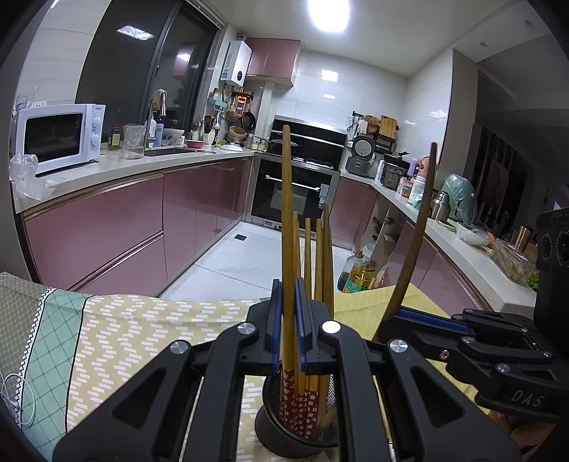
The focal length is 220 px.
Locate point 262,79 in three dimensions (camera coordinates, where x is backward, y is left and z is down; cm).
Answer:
(-220.3, 29.2, -182.0)

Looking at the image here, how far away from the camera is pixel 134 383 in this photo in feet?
0.137

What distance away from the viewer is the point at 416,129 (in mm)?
1787

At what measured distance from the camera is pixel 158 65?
112.1 centimetres

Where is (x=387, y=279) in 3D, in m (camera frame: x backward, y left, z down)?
(-1.226, -0.618, 0.306)

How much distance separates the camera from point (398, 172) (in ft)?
5.609

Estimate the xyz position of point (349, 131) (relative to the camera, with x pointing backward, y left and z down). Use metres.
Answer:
(-2.381, -0.756, -1.183)

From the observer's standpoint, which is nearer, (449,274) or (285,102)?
(449,274)

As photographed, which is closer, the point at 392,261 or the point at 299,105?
the point at 392,261

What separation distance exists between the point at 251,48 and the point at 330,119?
4.472 ft

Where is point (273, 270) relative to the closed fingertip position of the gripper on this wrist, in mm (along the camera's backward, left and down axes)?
(-1578, 102, 290)

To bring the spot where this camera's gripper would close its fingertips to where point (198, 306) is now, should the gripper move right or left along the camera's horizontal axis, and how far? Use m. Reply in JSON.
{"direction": "left", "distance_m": 0.126}

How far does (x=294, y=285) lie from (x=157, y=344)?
0.227 meters

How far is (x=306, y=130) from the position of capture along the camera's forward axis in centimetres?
240.6

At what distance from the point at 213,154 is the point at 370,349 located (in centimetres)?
148.5

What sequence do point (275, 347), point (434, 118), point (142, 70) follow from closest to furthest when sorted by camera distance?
point (275, 347) < point (142, 70) < point (434, 118)

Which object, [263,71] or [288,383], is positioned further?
[263,71]

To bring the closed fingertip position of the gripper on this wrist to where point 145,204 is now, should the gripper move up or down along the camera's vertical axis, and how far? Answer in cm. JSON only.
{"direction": "up", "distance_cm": 14.9}

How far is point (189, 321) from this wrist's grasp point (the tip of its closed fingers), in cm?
20.5

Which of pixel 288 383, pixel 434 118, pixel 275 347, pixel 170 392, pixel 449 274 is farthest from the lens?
pixel 434 118

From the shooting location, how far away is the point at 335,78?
2214 millimetres

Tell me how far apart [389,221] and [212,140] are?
6.052ft

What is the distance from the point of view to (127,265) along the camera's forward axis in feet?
2.600

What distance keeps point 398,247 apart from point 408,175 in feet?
2.740

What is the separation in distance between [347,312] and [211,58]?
2.481 metres

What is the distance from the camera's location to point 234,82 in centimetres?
195.3

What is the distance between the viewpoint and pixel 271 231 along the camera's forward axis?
2.370 m
